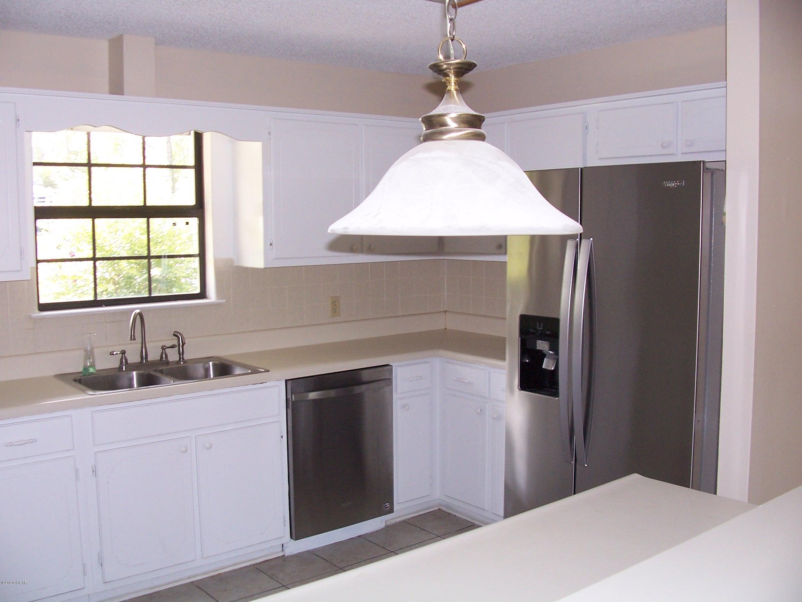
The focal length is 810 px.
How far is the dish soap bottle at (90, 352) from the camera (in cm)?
368.3
